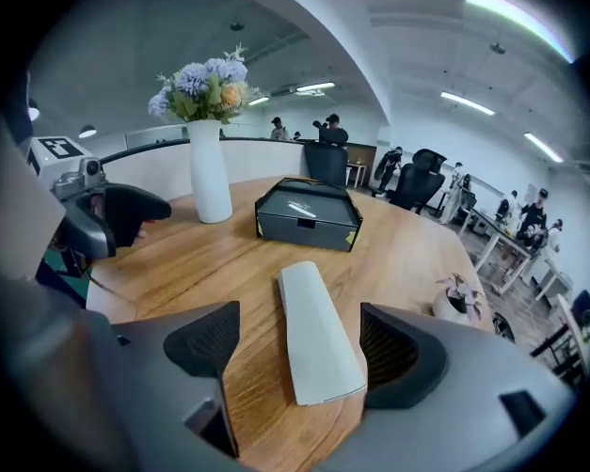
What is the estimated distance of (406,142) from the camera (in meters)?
3.036

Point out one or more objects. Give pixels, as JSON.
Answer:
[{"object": "glasses case", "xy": [319, 334]}]

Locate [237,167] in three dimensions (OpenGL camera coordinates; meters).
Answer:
(-0.285, 0.336, -0.636)

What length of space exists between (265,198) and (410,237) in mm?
426

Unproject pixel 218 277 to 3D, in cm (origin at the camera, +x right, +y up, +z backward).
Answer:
(-12.2, -6.7, -20.8)

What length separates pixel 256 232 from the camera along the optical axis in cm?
29.3

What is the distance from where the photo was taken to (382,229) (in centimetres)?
37.9

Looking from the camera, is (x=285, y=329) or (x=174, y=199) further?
(x=174, y=199)

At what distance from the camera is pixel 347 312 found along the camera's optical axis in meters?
0.177

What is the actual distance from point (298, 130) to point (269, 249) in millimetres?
5821

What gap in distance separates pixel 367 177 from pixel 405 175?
13.646 feet

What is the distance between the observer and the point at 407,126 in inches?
108.76

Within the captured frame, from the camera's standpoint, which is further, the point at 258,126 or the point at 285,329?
the point at 258,126

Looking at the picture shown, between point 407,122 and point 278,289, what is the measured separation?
5.245m

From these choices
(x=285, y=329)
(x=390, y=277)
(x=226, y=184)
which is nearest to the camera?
(x=285, y=329)

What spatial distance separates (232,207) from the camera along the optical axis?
1.370 ft

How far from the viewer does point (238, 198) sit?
481 millimetres

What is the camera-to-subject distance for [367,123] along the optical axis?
3429 millimetres
